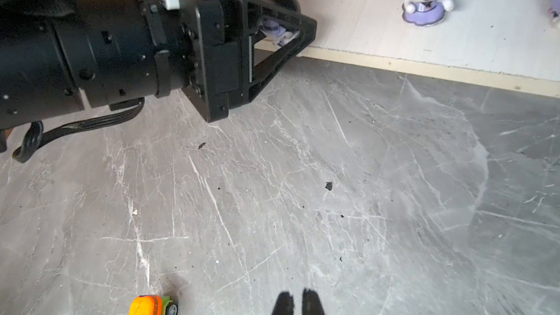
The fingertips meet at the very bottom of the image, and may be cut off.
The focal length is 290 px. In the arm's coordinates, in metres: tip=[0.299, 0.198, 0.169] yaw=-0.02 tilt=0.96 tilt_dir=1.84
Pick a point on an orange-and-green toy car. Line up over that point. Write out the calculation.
Orange-and-green toy car: pixel (152, 312)
Spot straight below the gripper: (368, 291)
Offset right in the image ≈ -0.188 m
Offset up in the image ≈ -0.016 m
Image right, in the arm's axes = (cos(yaw), sin(yaw)) = (cos(-0.02), sin(-0.02)) = (1.000, -0.020)
Image up, in the arm's axes = (-sin(yaw), cos(yaw)) = (0.020, 1.000)
Move = offset right * image right + offset up * image up = -0.188 * (1.000, -0.020) + (-0.016) * (0.020, 1.000) = (-0.188, -0.012) m
New position = tip + move = (0.299, 0.198) + (-0.188, -0.012) = (0.111, 0.186) m
Length of the move = sqrt((-0.188)^2 + (-0.012)^2) = 0.188 m
Lined up already (within 0.02 m)? 0.188 >= 0.02, so no
